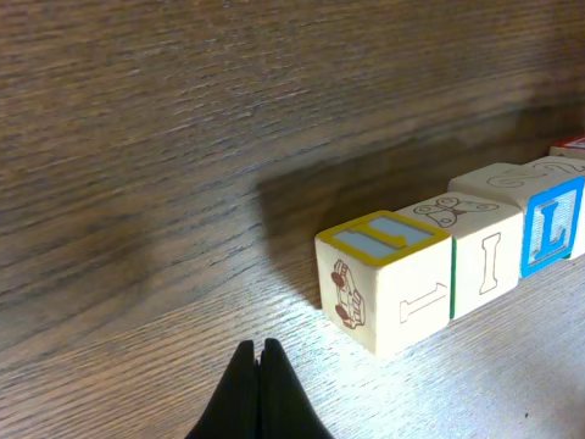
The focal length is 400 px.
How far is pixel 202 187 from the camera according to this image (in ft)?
0.35

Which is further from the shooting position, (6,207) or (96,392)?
(96,392)

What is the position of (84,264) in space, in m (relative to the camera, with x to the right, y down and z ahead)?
(-0.053, 0.011, 0.096)

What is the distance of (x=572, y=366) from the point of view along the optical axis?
0.838ft

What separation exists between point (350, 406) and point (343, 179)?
95mm

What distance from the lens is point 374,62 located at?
12.4 centimetres

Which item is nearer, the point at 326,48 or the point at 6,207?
the point at 6,207

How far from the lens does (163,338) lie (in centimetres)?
11.2

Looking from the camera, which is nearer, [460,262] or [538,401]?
[460,262]

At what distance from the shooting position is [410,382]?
0.580 feet

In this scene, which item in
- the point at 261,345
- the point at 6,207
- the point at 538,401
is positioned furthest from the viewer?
the point at 538,401

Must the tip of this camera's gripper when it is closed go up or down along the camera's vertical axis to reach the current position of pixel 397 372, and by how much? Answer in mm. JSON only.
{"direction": "down", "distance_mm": 31}

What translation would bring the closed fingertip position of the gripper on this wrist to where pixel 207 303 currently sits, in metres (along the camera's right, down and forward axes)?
(-0.017, -0.009, 0.022)

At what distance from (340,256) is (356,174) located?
3.0cm

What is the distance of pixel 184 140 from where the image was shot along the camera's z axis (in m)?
0.10

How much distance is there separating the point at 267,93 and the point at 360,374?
11.4 cm

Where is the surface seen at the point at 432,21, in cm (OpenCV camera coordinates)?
(4.5, -6.4, 13.0)

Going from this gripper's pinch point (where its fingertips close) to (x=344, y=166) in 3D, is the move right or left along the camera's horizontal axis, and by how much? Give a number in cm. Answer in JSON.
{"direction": "right", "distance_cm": 2.4}

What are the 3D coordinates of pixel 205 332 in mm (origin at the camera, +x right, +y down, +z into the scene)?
(-27, 34, 119)

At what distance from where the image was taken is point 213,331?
4.73 inches

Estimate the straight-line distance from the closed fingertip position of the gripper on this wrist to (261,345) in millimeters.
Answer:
37

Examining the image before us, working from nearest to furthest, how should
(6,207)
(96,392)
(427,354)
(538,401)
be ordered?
(6,207), (96,392), (427,354), (538,401)

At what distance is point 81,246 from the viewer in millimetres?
95

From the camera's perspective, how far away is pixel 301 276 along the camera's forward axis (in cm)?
13.1

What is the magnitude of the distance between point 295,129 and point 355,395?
0.11m

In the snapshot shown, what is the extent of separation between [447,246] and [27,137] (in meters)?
0.11

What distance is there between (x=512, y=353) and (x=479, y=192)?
0.12 metres
